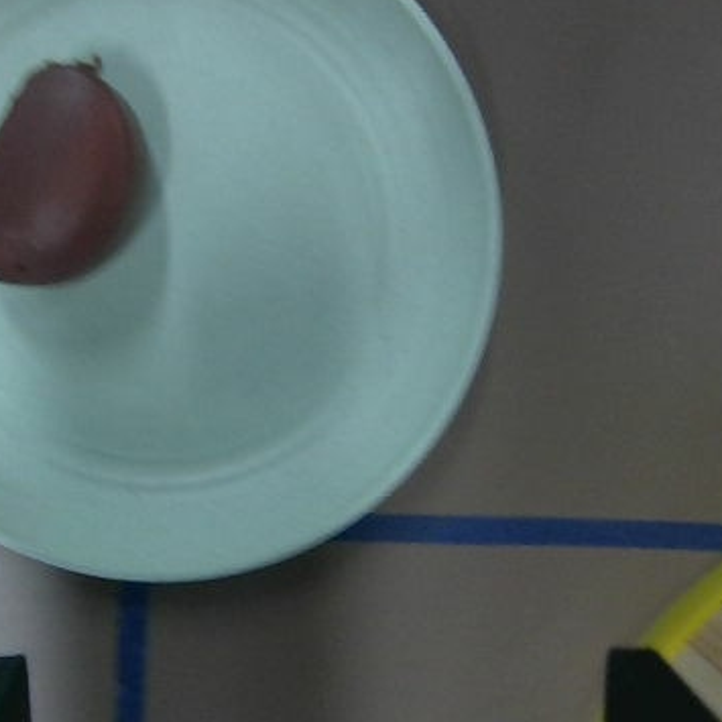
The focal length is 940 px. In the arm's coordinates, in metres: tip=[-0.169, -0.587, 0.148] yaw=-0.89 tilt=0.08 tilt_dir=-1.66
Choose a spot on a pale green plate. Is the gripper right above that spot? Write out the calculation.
Pale green plate: at (184, 413)
Going straight down, the gripper lands at: (251, 445)
Error right in the image ≈ -0.021 m
Error up in the image ≈ 0.011 m
Image right, in the arm's axes = (cos(yaw), sin(yaw)) = (cos(-0.89), sin(-0.89)) = (0.629, -0.777)
Image up, in the arm's axes = (-sin(yaw), cos(yaw)) = (0.777, 0.629)
Move = error right × image right + error up × image up = -0.021 × (0.629, -0.777) + 0.011 × (0.777, 0.629) = (-0.005, 0.023) m
New position = tip + move = (-0.169, -0.587) + (-0.005, 0.023) = (-0.174, -0.564) m
Length of the move = √((-0.005)² + 0.023²) = 0.024 m
Lined up (within 0.02 m)? 0.024 ≥ 0.02, so no
